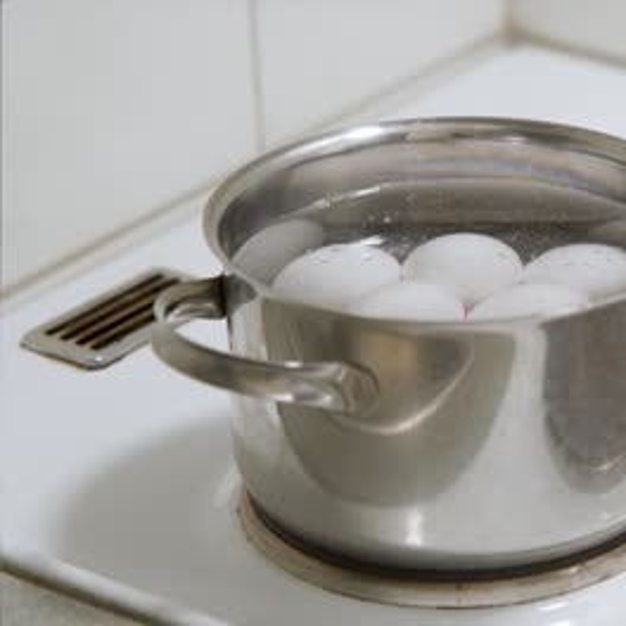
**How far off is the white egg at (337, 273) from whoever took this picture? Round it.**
127 cm

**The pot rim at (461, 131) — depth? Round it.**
136 cm

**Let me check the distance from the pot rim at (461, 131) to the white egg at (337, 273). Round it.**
12 cm

